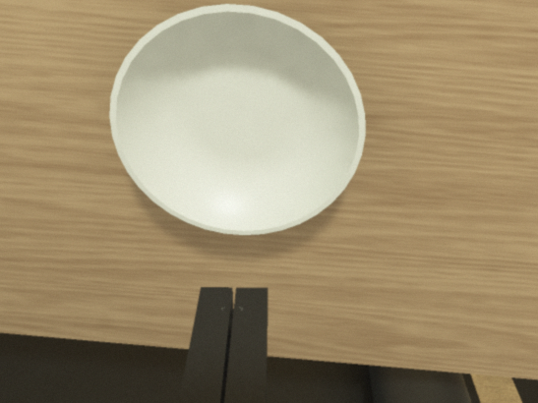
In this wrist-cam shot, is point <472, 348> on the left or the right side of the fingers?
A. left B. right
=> B. right
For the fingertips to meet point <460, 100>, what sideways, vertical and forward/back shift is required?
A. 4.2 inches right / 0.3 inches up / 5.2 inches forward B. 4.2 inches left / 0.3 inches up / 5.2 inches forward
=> A. 4.2 inches right / 0.3 inches up / 5.2 inches forward
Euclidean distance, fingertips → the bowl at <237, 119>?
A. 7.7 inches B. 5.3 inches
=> B. 5.3 inches
